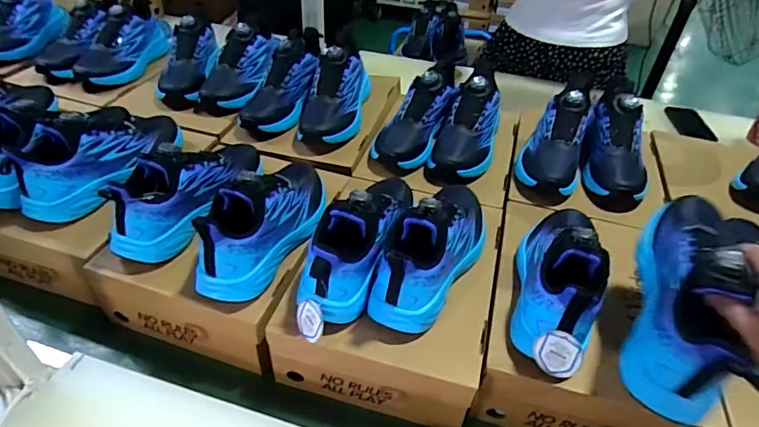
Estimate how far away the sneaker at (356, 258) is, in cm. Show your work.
Opposite edges: (391, 179), (324, 323)
Real size across the view ≈ 20.5 cm
Size in the image = sqrt((391 - 324)^2 + (323 - 179)^2) = 159 px
Focal length ≈ 480 px
Distance from the camera = focal length * real size / size in the image = 480 * 20.5 / 159 = 61.9 cm
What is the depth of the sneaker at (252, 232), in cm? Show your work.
Opposite edges: (307, 163), (198, 294)
Real size across the view ≈ 22.4 cm
Size in the image = sqrt((307 - 198)^2 + (294 - 163)^2) = 170 px
Distance from the camera = focal length * real size / size in the image = 480 * 22.4 / 170 = 63.2 cm
